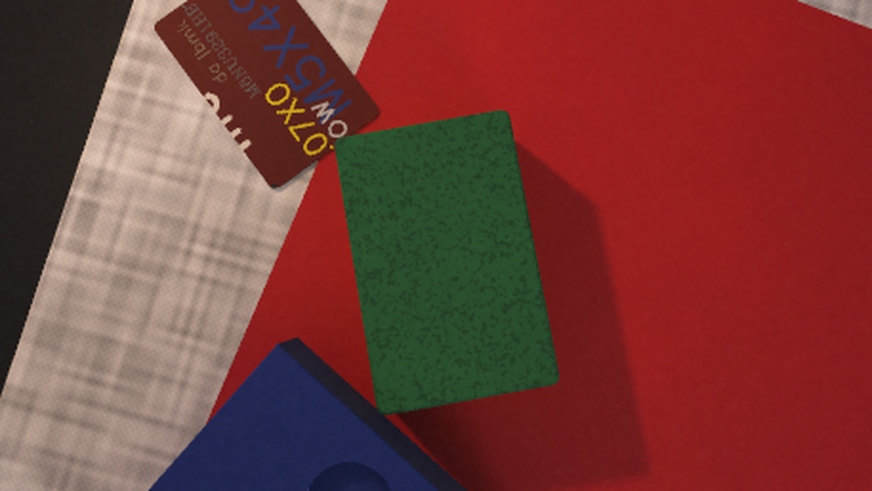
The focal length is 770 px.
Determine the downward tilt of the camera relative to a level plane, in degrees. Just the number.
87
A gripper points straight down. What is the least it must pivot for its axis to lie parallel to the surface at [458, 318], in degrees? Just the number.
90
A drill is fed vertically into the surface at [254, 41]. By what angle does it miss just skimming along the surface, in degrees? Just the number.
90
